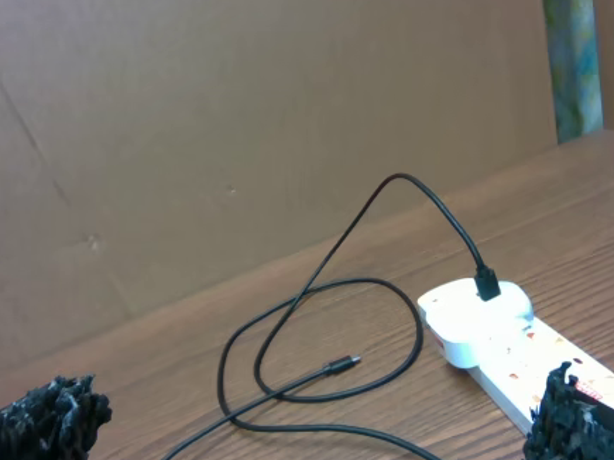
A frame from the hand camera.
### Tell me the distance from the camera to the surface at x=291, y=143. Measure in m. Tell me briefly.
The camera is 0.605m from the surface at x=291, y=143.

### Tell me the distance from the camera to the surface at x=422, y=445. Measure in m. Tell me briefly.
The camera is 0.298m from the surface at x=422, y=445.

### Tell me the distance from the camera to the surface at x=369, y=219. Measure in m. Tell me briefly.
The camera is 0.650m from the surface at x=369, y=219.

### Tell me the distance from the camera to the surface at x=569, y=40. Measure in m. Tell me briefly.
The camera is 0.641m from the surface at x=569, y=40.

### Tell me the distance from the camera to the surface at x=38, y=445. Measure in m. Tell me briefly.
The camera is 0.077m from the surface at x=38, y=445.

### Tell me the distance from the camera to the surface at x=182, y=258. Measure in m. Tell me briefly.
The camera is 0.625m from the surface at x=182, y=258.

